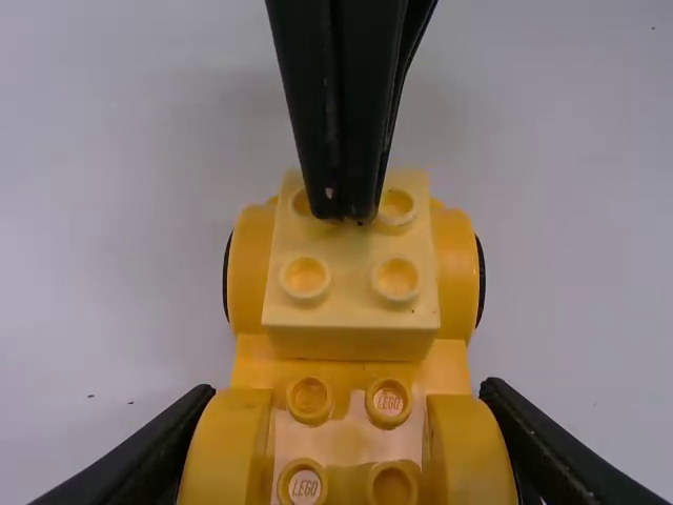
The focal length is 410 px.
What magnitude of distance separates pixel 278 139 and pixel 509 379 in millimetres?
113

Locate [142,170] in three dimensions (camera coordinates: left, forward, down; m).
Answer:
(0.073, 0.146, -0.031)

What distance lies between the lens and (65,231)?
0.132 m

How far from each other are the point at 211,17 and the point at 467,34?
0.405 feet

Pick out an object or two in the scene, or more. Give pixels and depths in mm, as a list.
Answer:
- pale yellow block (352, 326): 74 mm

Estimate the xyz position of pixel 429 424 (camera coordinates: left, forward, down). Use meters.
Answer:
(-0.016, 0.078, 0.032)

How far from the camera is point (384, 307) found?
0.245ft

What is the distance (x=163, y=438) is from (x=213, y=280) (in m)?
0.061

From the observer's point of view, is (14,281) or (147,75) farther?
(147,75)

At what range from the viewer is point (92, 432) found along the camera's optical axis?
0.101 metres

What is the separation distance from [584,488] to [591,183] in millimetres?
120

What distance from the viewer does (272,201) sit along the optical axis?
0.341 feet

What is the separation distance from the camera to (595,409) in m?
0.105

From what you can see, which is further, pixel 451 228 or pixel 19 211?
pixel 19 211

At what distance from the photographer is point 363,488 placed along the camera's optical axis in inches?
3.02

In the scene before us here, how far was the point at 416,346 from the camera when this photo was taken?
8.0 centimetres

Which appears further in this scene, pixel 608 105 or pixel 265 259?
pixel 608 105

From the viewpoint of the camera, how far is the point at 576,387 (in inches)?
4.23
